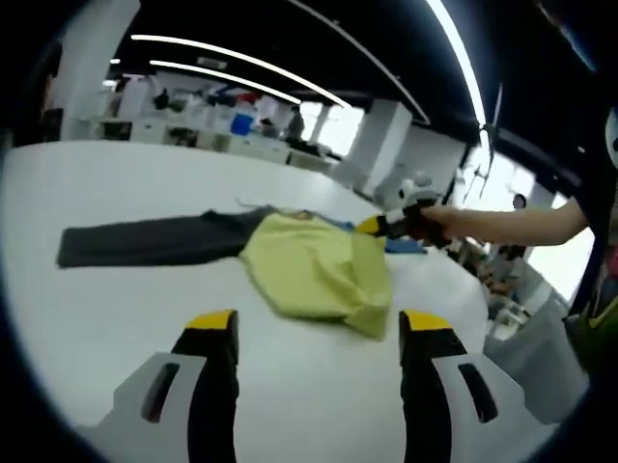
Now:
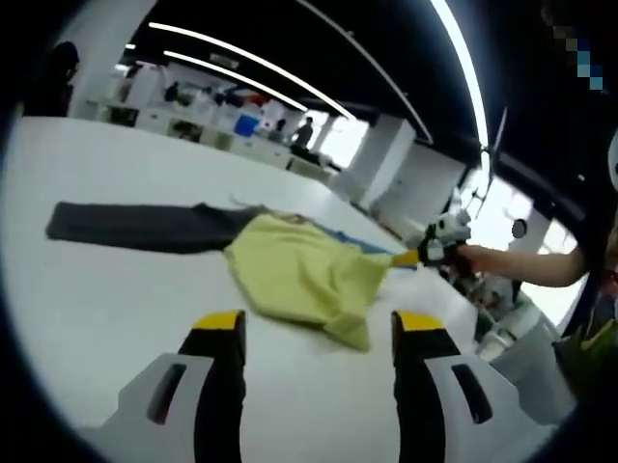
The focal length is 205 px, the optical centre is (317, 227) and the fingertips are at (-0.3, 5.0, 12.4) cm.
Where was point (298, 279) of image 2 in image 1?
[314, 275]
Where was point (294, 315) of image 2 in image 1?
[313, 312]
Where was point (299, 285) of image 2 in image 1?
[316, 281]
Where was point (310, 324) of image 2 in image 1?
[331, 319]
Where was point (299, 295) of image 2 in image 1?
[317, 291]
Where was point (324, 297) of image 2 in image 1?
[342, 290]
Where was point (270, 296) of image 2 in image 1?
[288, 296]
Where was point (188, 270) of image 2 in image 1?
[204, 280]
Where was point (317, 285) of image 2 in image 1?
[333, 279]
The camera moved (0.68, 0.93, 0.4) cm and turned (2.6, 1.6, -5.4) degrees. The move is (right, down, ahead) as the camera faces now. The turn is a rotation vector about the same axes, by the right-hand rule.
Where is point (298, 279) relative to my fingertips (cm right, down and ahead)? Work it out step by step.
In image 1: (314, 275)
Lens distortion: small
Without the rotation = (314, 275) rotated by (-2.6, -1.6, 5.4) degrees = (303, 284)
Parallax in x = 303 − 298 = 5 px, too small to triangulate
Estimated depth ≈ 30.1 cm
Right of the camera ≈ -2.8 cm
Down from the camera ≈ 7.8 cm
Offset = (right, down, depth) − fingertips = (-2.8, 7.8, 30.1) − (-0.3, 5.0, 12.4) = (-2.5, 2.8, 17.7) cm
If I closed now, would that point be between the fingertips? no
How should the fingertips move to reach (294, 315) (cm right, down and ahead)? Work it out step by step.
In image 1: (313, 312)
Lens distortion: small
Without the rotation = (313, 312) rotated by (-2.6, -1.6, 5.4) degrees = (299, 322)
Parallax in y = 322 − 315 = 7 px, too small to triangulate
Estimated depth ≈ 22.4 cm
Right of the camera ≈ -2.7 cm
Down from the camera ≈ 10.4 cm
Offset = (right, down, depth) − fingertips = (-2.7, 10.4, 22.4) − (-0.3, 5.0, 12.4) = (-2.4, 5.4, 10.0) cm
If I closed now, would that point be between the fingertips? no
